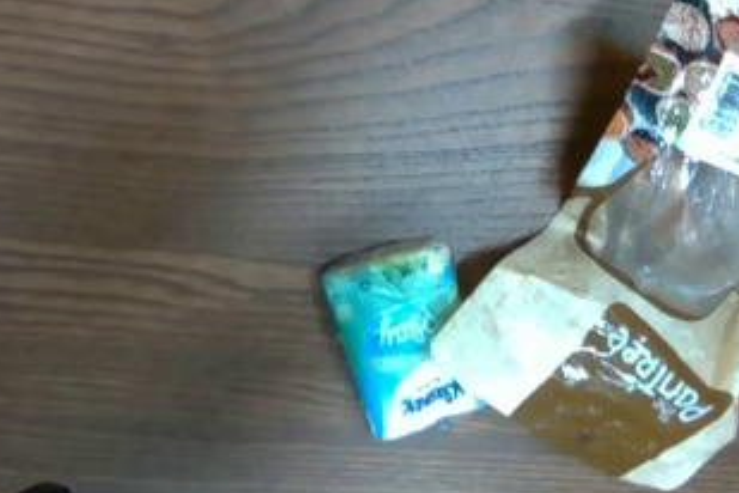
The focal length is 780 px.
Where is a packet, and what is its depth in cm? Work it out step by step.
Pixel: (393, 288)
Edge pixels: (378, 247), (437, 421)
Size in pixels = √((437 - 378)² + (421 - 247)²) = 184 px
True size ≈ 7.6 cm
Distance = focal length × true size / size in pixels = 780 × 7.6 / 184 = 32.2 cm
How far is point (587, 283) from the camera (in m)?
0.311
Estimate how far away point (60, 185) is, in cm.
31.2
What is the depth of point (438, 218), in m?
0.340
